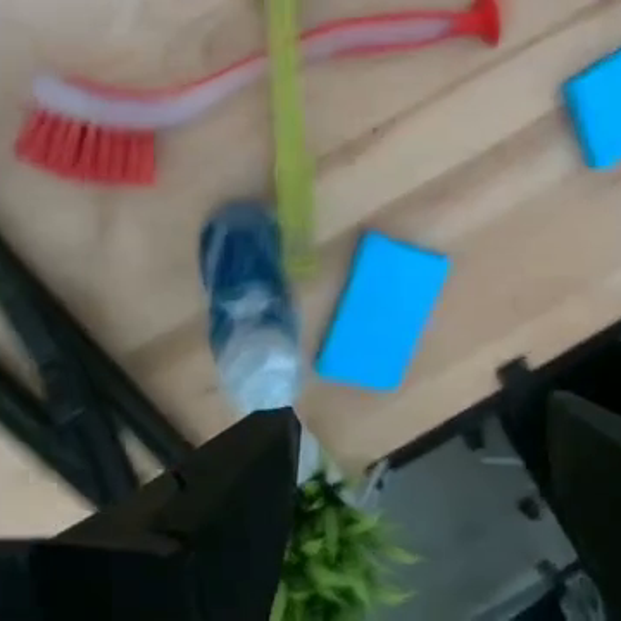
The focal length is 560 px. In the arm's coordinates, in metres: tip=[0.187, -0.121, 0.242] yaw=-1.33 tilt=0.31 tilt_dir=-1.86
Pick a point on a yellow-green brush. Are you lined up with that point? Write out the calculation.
Yellow-green brush: pixel (287, 147)
Where the gripper would land: (269, 148)
Gap right in the picture ≈ 0.008 m
Gap up in the picture ≈ 0.003 m
Picture right, in the arm's axes = (cos(yaw), sin(yaw)) = (cos(-1.33), sin(-1.33)) = (0.238, -0.971)
Picture up, in the arm's axes = (-sin(yaw), cos(yaw)) = (0.971, 0.238)
Move = gap right * picture right + gap up * picture up = 0.008 * (0.238, -0.971) + 0.003 * (0.971, 0.238) = (0.005, -0.007) m
Goal = tip + move = (0.187, -0.121) + (0.005, -0.007) = (0.192, -0.128) m
Distance to move = sqrt(0.005^2 + (-0.007)^2) = 0.009 m
Lined up (within 0.02 m)? 0.009 < 0.02, so yes
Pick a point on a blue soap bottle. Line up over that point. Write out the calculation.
Blue soap bottle: pixel (247, 309)
Where the gripper would land: (269, 148)
Gap right in the picture ≈ -0.027 m
Gap up in the picture ≈ -0.037 m
Picture right, in the arm's axes = (cos(yaw), sin(yaw)) = (cos(-1.33), sin(-1.33)) = (0.238, -0.971)
Picture up, in the arm's axes = (-sin(yaw), cos(yaw)) = (0.971, 0.238)
Move = gap right * picture right + gap up * picture up = -0.027 * (0.238, -0.971) + (-0.037) * (0.971, 0.238) = (-0.042, 0.017) m
Goal = tip + move = (0.187, -0.121) + (-0.042, 0.017) = (0.145, -0.104) m
Distance to move = sqrt((-0.042)^2 + 0.017^2) = 0.045 m
Already lined up (within 0.02 m)? 0.045 >= 0.02, so no
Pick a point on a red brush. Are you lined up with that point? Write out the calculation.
Red brush: pixel (154, 118)
Where the gripper would land: (269, 148)
Gap right in the picture ≈ -0.058 m
Gap up in the picture ≈ 0.024 m
Picture right, in the arm's axes = (cos(yaw), sin(yaw)) = (cos(-1.33), sin(-1.33)) = (0.238, -0.971)
Picture up, in the arm's axes = (-sin(yaw), cos(yaw)) = (0.971, 0.238)
Move = gap right * picture right + gap up * picture up = -0.058 * (0.238, -0.971) + 0.024 * (0.971, 0.238) = (0.009, 0.062) m
Goal = tip + move = (0.187, -0.121) + (0.009, 0.062) = (0.196, -0.059) m
Distance to move = sqrt(0.009^2 + 0.062^2) = 0.063 m
Lined up (within 0.02 m)? 0.063 >= 0.02, so no
